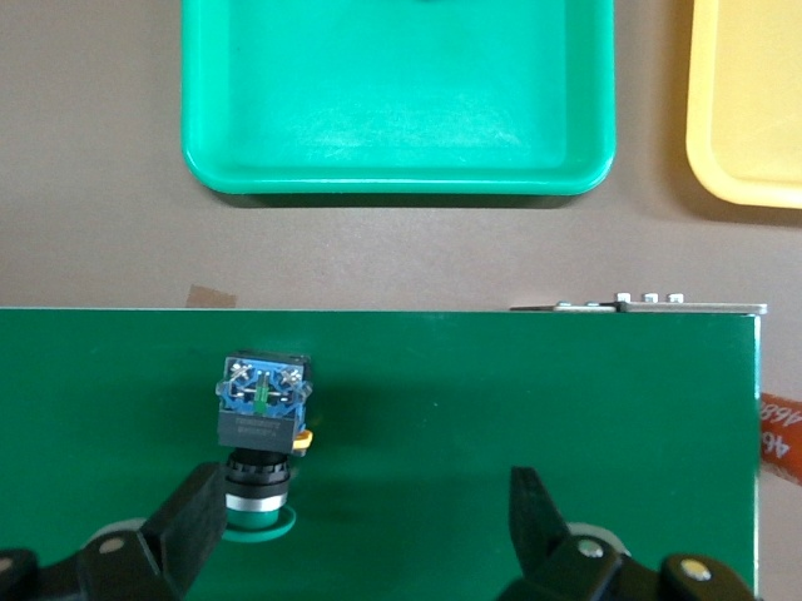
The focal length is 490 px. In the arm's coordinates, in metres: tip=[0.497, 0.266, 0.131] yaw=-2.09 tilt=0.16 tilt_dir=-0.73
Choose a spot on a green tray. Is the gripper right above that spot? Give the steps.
Green tray: pixel (466, 97)
Where the gripper would land: (375, 434)
Offset right in the picture: about 0.058 m
Offset up in the picture: about 0.194 m
Picture right, in the arm's axes = (cos(yaw), sin(yaw)) = (cos(-2.09), sin(-2.09)) = (-0.496, -0.868)
Picture up, in the arm's axes = (-sin(yaw), cos(yaw)) = (0.868, -0.496)
Move = offset right * picture right + offset up * picture up = 0.058 * (-0.496, -0.868) + 0.194 * (0.868, -0.496) = (0.140, -0.147) m
New position = tip + move = (0.497, 0.266) + (0.140, -0.147) = (0.637, 0.119) m
Length of the move = sqrt(0.140^2 + (-0.147)^2) = 0.203 m
Lined up (within 0.02 m)? 0.203 >= 0.02, so no
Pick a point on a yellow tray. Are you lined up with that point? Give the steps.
Yellow tray: pixel (744, 90)
Where the gripper would land: (375, 434)
Offset right in the picture: about 0.240 m
Offset up in the picture: about 0.201 m
Picture right, in the arm's axes = (cos(yaw), sin(yaw)) = (cos(-2.09), sin(-2.09)) = (-0.496, -0.868)
Picture up, in the arm's axes = (-sin(yaw), cos(yaw)) = (0.868, -0.496)
Move = offset right * picture right + offset up * picture up = 0.240 * (-0.496, -0.868) + 0.201 * (0.868, -0.496) = (0.055, -0.308) m
New position = tip + move = (0.497, 0.266) + (0.055, -0.308) = (0.552, -0.042) m
Length of the move = sqrt(0.055^2 + (-0.308)^2) = 0.313 m
Lined up (within 0.02 m)? 0.313 >= 0.02, so no
